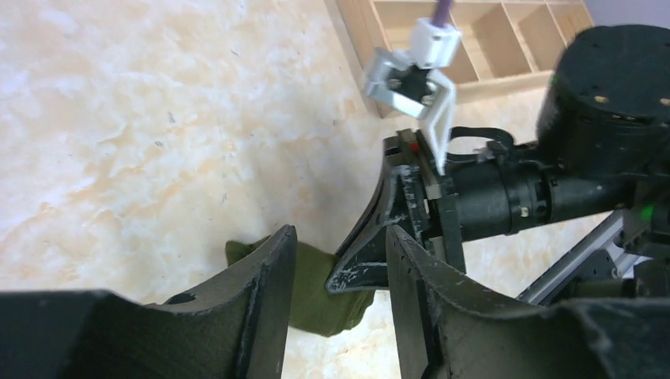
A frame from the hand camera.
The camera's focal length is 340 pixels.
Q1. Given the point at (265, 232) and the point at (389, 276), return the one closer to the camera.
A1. The point at (389, 276).

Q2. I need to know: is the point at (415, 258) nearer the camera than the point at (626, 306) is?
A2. No.

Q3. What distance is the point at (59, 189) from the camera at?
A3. About 0.244 m.

